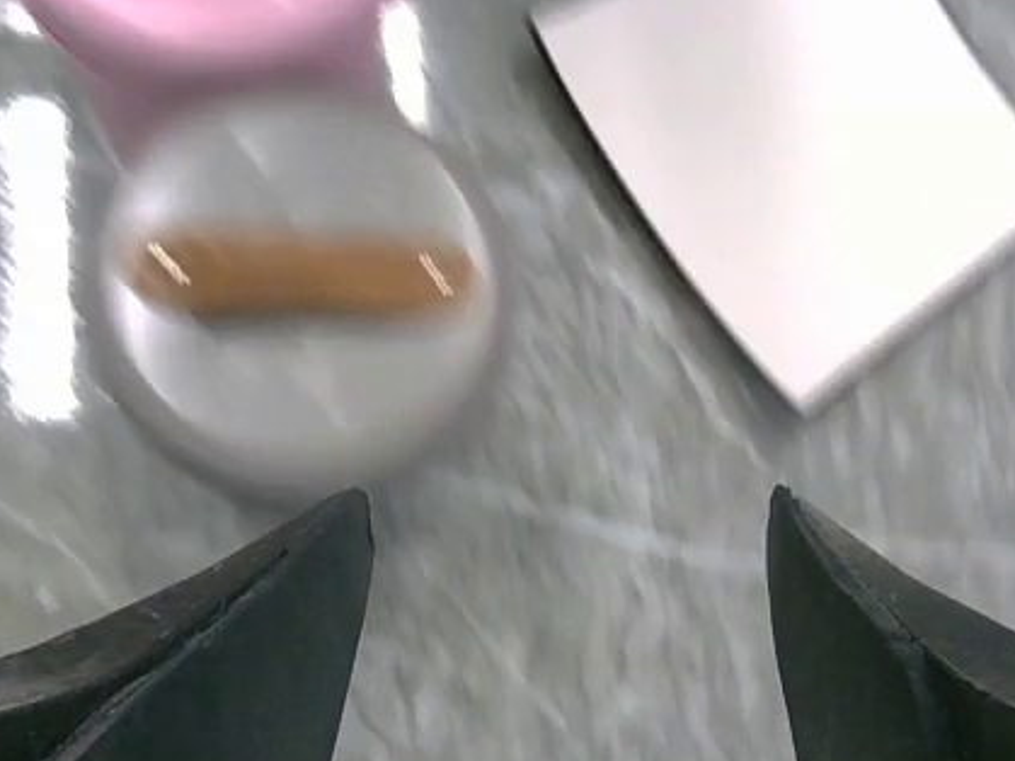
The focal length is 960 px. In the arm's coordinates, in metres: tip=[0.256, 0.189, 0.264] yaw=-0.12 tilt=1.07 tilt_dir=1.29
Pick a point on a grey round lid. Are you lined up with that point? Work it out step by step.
Grey round lid: at (296, 408)
Spot straight below the gripper: (413, 542)
Gap right in the image ≈ -0.044 m
Gap up in the image ≈ 0.029 m
Image right, in the arm's axes = (cos(yaw), sin(yaw)) = (cos(-0.12), sin(-0.12)) = (0.993, -0.120)
Image up, in the arm's axes = (-sin(yaw), cos(yaw)) = (0.120, 0.993)
Move = gap right × image right + gap up × image up = -0.044 × (0.993, -0.120) + 0.029 × (0.120, 0.993) = (-0.040, 0.034) m
Goal = tip + move = (0.256, 0.189) + (-0.040, 0.034) = (0.216, 0.223) m
Distance to move = √((-0.040)² + 0.034²) = 0.052 m
Lined up (within 0.02 m)? 0.052 ≥ 0.02, so no
